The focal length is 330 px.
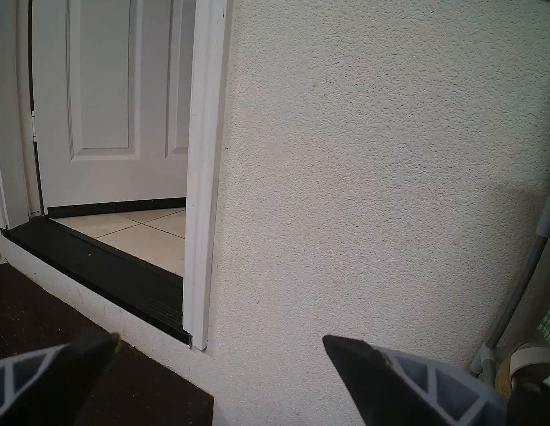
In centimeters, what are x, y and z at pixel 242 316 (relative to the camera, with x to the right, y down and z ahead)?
(-5.2, 17.9, 54.7)

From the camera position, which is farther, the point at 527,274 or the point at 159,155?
the point at 159,155

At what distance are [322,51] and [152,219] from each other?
0.94 m

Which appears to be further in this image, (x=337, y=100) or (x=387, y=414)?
(x=337, y=100)

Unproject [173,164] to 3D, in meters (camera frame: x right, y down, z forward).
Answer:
(-0.395, -0.202, 1.273)

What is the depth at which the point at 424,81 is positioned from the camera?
36.9 centimetres

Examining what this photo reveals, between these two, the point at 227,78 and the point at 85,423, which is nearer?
the point at 227,78

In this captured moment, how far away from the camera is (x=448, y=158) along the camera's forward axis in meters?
0.37

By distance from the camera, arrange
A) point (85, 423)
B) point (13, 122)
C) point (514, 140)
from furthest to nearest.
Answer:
point (13, 122)
point (85, 423)
point (514, 140)

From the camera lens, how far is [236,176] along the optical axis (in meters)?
0.49

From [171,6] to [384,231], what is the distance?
3.700 ft

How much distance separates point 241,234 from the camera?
51.3 cm

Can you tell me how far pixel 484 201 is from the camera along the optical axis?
0.36 m

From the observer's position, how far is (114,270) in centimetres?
78.1

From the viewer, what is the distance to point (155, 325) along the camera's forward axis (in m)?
0.65

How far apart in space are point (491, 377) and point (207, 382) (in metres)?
0.53

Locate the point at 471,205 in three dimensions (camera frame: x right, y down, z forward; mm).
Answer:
(221, -11, 371)

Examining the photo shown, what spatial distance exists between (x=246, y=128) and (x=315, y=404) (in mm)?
463

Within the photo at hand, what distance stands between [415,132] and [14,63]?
1.12 m

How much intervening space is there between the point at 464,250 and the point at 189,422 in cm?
56.0

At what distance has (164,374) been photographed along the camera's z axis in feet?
2.18

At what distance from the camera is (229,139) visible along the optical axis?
487 mm

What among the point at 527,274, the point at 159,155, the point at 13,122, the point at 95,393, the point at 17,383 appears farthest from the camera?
the point at 159,155
